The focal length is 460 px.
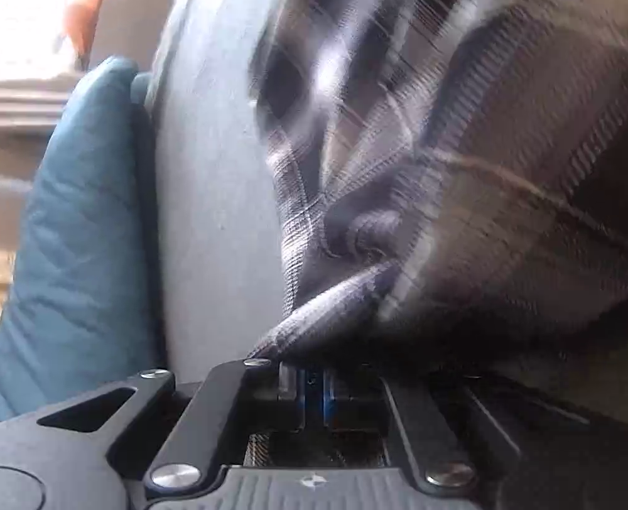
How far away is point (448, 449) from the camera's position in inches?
2.47

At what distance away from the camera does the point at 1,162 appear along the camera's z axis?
1142 millimetres

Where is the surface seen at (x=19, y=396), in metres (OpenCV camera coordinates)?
(-0.317, 0.158, 0.416)

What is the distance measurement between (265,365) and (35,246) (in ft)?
1.641

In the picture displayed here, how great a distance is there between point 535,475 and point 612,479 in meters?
0.012

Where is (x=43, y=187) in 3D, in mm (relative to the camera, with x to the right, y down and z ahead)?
(-342, -81, 515)

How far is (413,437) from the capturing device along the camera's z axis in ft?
0.218

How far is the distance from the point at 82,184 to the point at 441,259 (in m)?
0.541

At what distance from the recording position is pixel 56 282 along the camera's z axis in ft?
1.521

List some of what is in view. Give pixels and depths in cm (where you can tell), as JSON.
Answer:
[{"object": "plaid garment", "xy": [537, 80]}, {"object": "teal cushion", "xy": [79, 237], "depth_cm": 48.9}]

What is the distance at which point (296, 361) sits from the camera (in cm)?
10.3

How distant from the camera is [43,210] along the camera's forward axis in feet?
1.646

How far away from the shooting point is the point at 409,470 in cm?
5.9

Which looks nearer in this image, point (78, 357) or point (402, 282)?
point (402, 282)

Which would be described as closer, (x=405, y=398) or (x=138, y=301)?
(x=405, y=398)

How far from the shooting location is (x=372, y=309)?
0.090m

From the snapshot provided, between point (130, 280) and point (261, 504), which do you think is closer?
point (261, 504)

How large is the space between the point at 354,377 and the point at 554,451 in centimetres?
4.5
